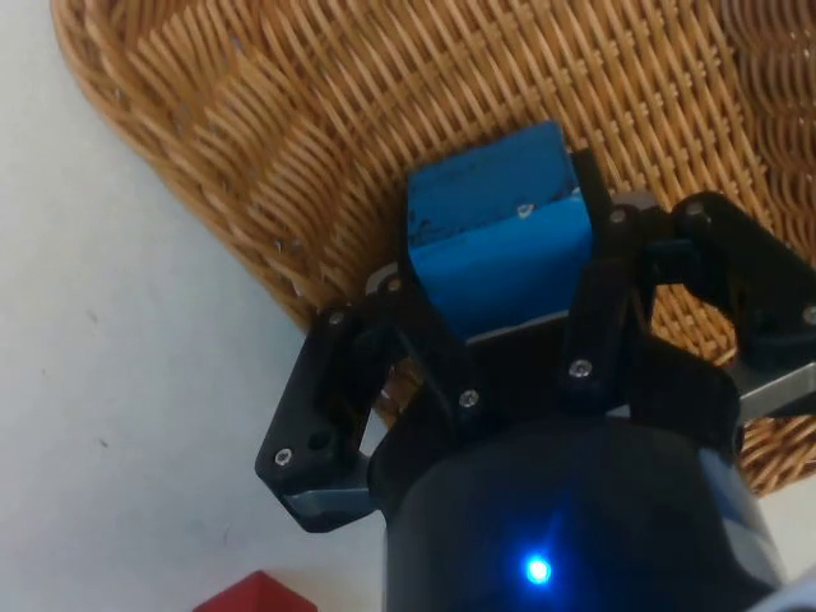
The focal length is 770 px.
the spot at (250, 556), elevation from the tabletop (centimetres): 0.0
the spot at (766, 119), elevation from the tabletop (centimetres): 2.1
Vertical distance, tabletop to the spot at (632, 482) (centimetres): 18.3
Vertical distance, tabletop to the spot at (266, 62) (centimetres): 1.6
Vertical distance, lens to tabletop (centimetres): 25.2
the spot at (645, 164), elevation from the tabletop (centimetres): 1.5
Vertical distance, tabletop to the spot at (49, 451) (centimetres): 0.0
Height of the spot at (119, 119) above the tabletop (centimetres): 5.9
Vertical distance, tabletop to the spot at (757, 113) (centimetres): 1.6
